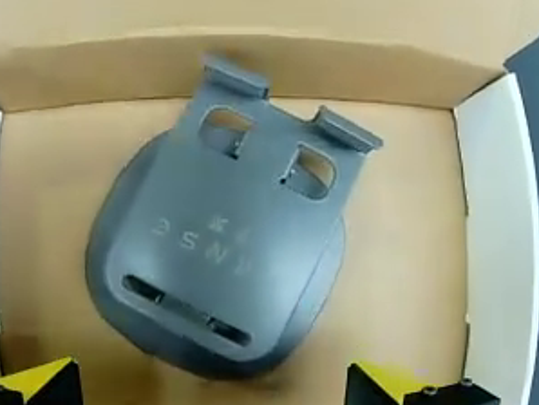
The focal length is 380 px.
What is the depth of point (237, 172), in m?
0.108
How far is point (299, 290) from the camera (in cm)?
10.8
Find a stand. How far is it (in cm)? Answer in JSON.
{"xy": [212, 248], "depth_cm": 10.7}
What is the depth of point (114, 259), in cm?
10.9
